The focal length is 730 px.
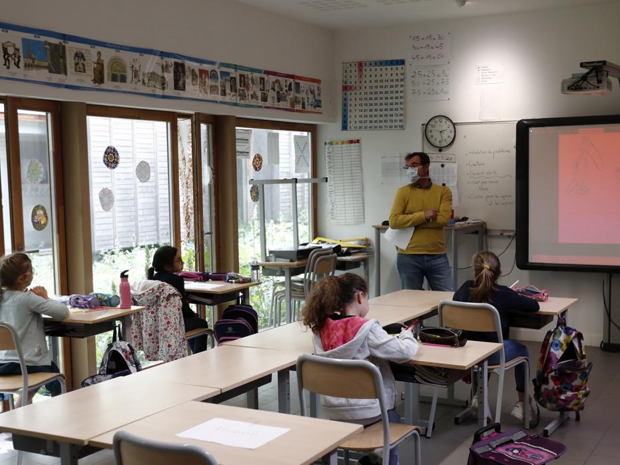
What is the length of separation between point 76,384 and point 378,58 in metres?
4.08

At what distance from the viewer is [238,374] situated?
9.83 feet

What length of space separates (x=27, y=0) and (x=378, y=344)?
295 centimetres

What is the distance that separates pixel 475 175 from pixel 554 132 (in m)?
0.84

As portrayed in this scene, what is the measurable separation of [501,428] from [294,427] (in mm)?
2451

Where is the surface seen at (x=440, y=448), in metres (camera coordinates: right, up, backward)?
(0.71, -1.17, -3.95)

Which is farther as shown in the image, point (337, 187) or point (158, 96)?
point (337, 187)

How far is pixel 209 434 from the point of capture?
2.28 m

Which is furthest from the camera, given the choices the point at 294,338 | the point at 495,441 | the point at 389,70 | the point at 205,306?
the point at 389,70

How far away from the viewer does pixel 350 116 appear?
23.9 ft

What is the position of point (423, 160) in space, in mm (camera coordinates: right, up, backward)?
(904, 572, -5806)

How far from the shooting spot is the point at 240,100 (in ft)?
19.9

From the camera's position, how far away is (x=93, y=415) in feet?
8.29

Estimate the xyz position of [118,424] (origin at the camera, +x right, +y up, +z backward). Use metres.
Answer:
(-0.63, -0.63, -2.42)

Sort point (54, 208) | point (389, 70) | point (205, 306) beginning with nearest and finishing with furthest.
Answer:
point (54, 208)
point (205, 306)
point (389, 70)

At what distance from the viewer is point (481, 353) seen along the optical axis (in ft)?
10.6

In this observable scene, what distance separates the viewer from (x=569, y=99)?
6.17 metres

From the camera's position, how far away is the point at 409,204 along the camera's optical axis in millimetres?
6080

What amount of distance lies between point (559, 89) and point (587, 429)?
125 inches

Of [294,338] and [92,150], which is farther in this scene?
[92,150]

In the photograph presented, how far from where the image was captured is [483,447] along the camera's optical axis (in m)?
2.70

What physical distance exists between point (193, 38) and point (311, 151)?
219 centimetres

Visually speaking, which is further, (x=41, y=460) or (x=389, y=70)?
(x=389, y=70)
